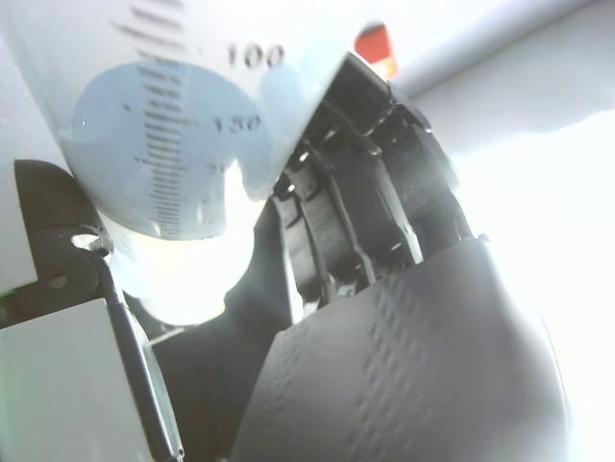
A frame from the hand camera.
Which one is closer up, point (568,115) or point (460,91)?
point (568,115)
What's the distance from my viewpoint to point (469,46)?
approx. 0.326 meters
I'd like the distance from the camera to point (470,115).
approx. 0.355 meters
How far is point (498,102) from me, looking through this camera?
approx. 0.338 meters
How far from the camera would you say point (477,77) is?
approx. 0.350 meters
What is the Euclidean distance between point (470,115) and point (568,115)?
approx. 0.093 meters
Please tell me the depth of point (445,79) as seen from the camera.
approx. 0.370 meters
